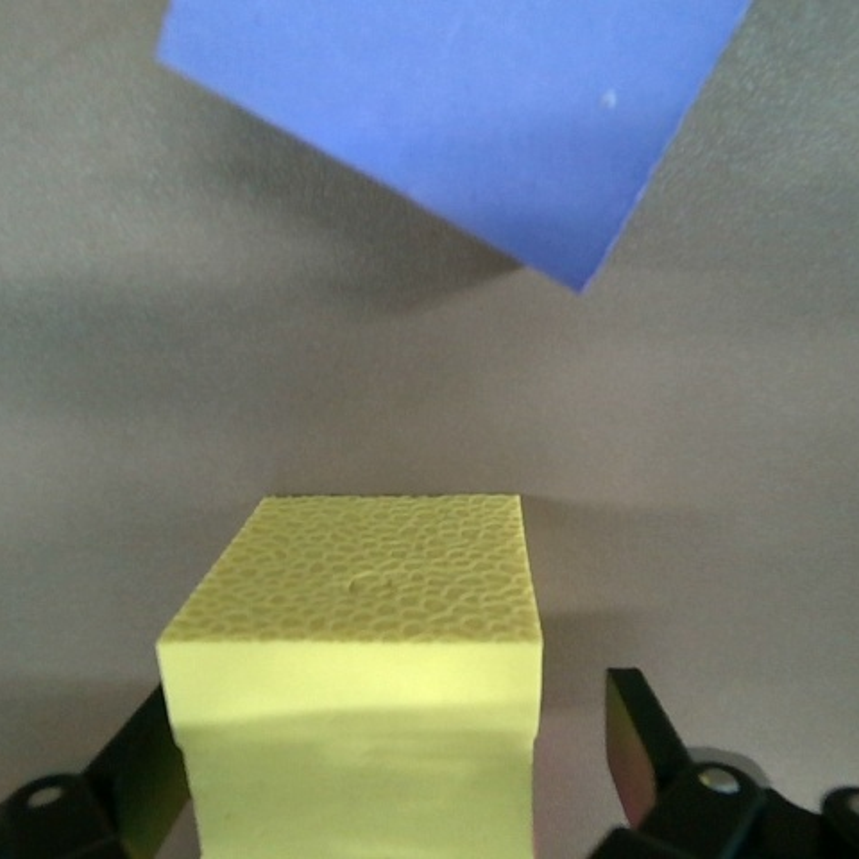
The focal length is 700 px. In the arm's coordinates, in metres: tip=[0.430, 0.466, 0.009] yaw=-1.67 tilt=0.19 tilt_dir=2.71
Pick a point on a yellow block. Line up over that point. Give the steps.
Yellow block: pixel (353, 657)
Where the gripper would land: (411, 655)
Offset right in the image ≈ -0.001 m
Offset up in the image ≈ 0.041 m
Image right, in the arm's axes = (cos(yaw), sin(yaw)) = (cos(-1.67), sin(-1.67)) = (-0.099, -0.995)
Image up, in the arm's axes = (-sin(yaw), cos(yaw)) = (0.995, -0.099)
Move = offset right × image right + offset up × image up = -0.001 × (-0.099, -0.995) + 0.041 × (0.995, -0.099) = (0.041, -0.003) m
New position = tip + move = (0.430, 0.466) + (0.041, -0.003) = (0.471, 0.463) m
Length of the move = √(0.041² + (-0.003)²) = 0.041 m
Lined up before moving (within 0.02 m)? 0.041 ≥ 0.02, so no
